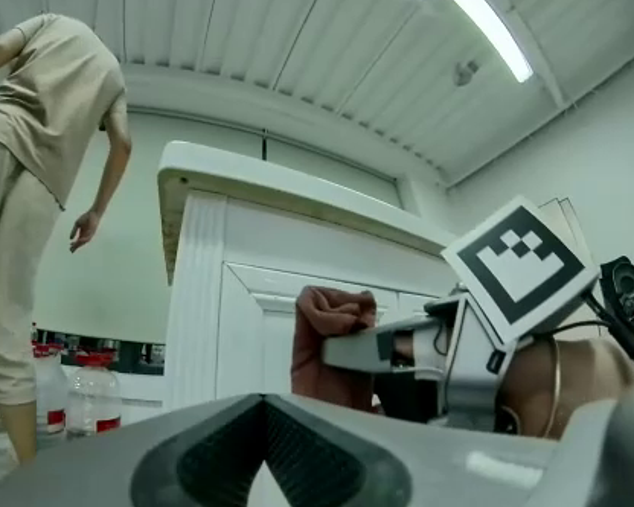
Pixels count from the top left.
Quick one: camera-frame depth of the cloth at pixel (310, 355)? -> 20.2 cm
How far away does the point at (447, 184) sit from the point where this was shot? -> 327.2 cm
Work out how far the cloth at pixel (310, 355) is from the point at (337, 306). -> 5.2 cm
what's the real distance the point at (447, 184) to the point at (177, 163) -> 378.3 cm
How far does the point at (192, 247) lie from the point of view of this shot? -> 22.8 cm
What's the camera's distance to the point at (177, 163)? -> 22.7 cm
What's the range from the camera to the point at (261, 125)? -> 211.0 cm
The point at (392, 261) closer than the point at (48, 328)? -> yep
